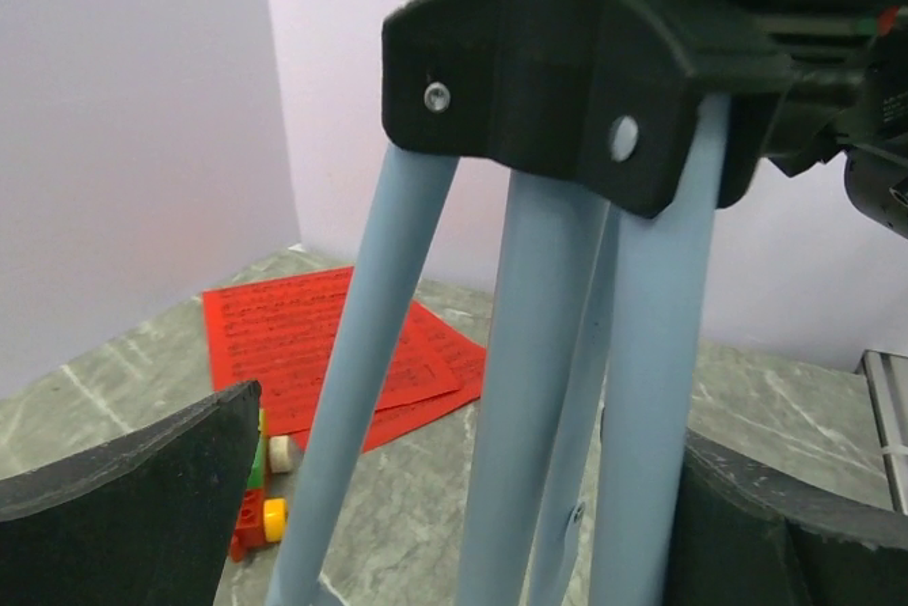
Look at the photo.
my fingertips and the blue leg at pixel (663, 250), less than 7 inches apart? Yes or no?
yes

